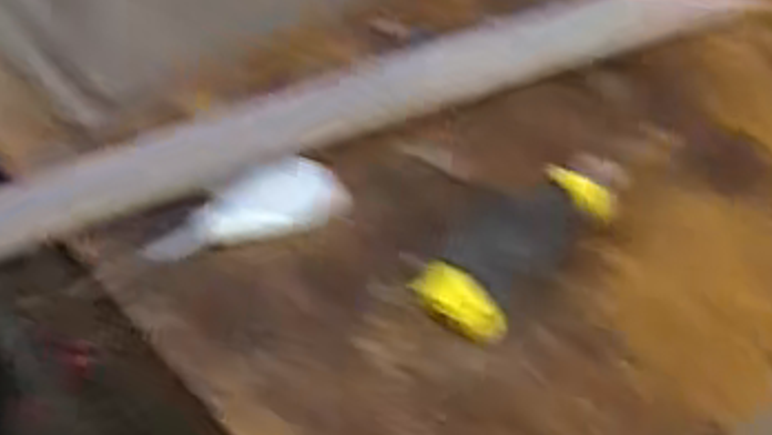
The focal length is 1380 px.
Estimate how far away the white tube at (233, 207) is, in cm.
72.7
